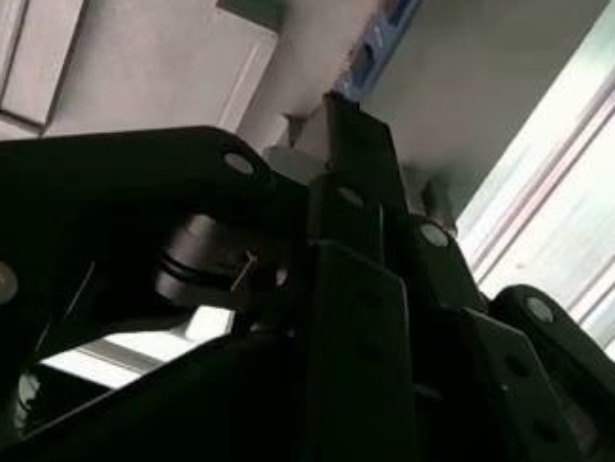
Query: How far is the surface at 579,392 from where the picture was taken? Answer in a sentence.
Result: As far as I can tell, the surface at 579,392 is 11.0 centimetres from the camera.
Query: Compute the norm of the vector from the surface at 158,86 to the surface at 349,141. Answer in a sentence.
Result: The distance from the surface at 158,86 to the surface at 349,141 is 7.8 centimetres.
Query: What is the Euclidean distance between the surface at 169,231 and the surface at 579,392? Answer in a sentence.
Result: The distance separating the surface at 169,231 and the surface at 579,392 is roughly 6.4 centimetres.
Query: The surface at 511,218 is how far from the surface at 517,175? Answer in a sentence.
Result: The direct distance between the surface at 517,175 and the surface at 511,218 works out to 1.6 centimetres.
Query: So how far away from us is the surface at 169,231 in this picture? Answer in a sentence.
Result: The surface at 169,231 is at a depth of 10.7 centimetres.
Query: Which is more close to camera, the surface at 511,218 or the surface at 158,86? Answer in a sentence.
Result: Measured from the camera, the closer of the surface at 511,218 and the surface at 158,86 is the surface at 158,86.
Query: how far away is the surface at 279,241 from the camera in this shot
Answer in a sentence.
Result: The depth of the surface at 279,241 is 11.2 centimetres.
